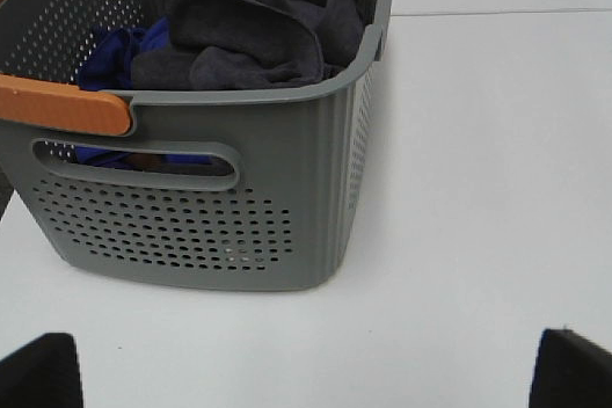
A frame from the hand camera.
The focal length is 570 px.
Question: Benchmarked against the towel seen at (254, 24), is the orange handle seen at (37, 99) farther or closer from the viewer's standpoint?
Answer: closer

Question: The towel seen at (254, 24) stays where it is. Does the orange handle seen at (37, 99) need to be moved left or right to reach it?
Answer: right

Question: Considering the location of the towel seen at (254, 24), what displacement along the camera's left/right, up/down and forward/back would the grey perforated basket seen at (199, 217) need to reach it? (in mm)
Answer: 27 millimetres right, 152 millimetres up, 88 millimetres forward

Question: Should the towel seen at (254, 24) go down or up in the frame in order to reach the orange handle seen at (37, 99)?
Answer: down

